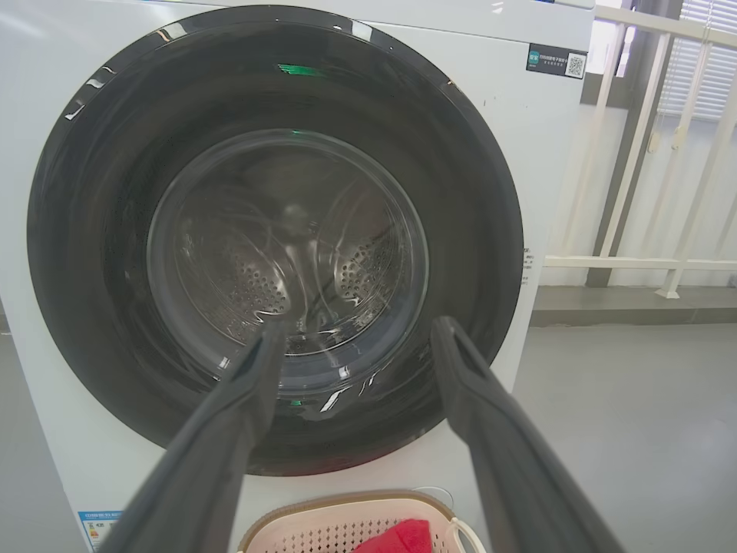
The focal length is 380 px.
Query: How far from the camera would you say point [78, 412] is (centimetres)? Roughly is fine.
Result: 42 cm.
Query: I need to know if point [646, 119] is closer than 200 cm to the camera. Answer yes or no.
Result: Yes.
Query: Is point [346, 315] less than 20 cm out from the lens? Answer yes or no.
Result: No.
Query: Which one is less deep in the scene, point [267, 86] or point [371, 408]?
Result: Point [267, 86].
Query: Based on this photo, what's the distance between point [267, 86] and point [153, 107] (centimetres)? Roughly is fine.
Result: 10 cm.
Query: Work out whether point [153, 107] or point [528, 216] is the more distant one.
Result: Point [528, 216].
Query: What is the true 3D distance from point [346, 315] to point [78, 412] (centimetres)? Roughly is fine.
Result: 33 cm.
